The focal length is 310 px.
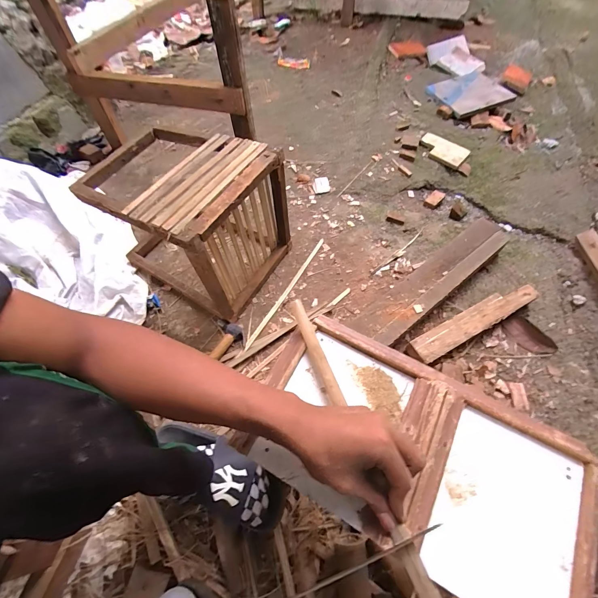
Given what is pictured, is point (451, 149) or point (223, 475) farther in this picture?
point (451, 149)

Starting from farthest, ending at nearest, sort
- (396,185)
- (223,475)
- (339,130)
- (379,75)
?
(379,75), (339,130), (396,185), (223,475)

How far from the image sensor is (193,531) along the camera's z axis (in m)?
0.56

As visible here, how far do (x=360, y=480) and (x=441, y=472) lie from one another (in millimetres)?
106

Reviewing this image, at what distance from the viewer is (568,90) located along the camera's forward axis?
1318mm

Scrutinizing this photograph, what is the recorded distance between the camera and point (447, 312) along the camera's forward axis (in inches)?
30.04

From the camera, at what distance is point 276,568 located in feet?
1.70

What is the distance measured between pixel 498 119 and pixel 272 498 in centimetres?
148.6

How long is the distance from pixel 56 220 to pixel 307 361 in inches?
32.91

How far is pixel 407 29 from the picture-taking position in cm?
166.6

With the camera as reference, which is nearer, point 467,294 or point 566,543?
point 566,543

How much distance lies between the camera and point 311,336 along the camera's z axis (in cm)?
40.0

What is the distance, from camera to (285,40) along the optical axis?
1.64 m

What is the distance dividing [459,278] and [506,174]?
58.5 cm

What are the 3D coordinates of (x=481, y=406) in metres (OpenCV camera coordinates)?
(0.214, 0.126, 0.360)

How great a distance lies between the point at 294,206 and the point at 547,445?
2.712 feet

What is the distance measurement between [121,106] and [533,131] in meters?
1.64

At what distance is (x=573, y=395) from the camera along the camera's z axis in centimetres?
65.1

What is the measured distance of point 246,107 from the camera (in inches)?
35.63

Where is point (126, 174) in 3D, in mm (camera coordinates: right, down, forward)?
(-628, -450, 1114)

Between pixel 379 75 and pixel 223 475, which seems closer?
pixel 223 475

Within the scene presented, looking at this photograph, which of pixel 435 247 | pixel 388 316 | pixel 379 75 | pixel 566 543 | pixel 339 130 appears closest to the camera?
pixel 566 543

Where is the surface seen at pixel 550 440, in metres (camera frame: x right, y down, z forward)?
(0.280, 0.158, 0.342)
